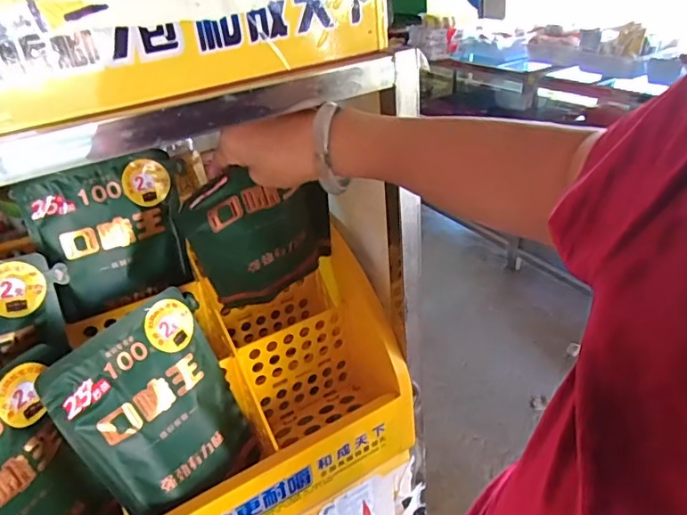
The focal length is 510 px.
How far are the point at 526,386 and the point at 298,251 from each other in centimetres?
122.0

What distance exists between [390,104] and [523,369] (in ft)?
4.442

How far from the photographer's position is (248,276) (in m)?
0.553

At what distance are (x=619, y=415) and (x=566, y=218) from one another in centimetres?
10.7

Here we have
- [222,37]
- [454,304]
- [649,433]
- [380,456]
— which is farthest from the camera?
[454,304]

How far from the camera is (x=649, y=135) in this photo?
8.31 inches

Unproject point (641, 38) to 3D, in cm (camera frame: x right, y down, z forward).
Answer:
(93.3, -68.6, 159.6)

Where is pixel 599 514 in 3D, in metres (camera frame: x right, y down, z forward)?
(0.079, 0.080, 0.158)

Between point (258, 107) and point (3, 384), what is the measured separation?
322 millimetres

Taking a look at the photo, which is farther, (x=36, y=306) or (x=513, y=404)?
(x=513, y=404)

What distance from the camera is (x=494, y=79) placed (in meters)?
2.189

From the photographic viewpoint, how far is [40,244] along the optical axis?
558mm

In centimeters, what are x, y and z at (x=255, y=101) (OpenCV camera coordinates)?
(-6.3, -11.2, 36.4)

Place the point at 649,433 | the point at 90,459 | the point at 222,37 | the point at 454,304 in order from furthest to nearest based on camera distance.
1. the point at 454,304
2. the point at 90,459
3. the point at 222,37
4. the point at 649,433

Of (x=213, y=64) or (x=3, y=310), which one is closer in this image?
(x=213, y=64)

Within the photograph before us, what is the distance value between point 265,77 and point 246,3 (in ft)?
0.164

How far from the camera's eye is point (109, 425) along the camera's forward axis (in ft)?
1.565

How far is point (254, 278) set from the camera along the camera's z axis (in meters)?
0.561

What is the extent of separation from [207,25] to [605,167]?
0.269 m

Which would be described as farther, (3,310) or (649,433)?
(3,310)

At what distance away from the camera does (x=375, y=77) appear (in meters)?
0.408

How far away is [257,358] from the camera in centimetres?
60.0

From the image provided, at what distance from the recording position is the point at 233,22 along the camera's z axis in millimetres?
356
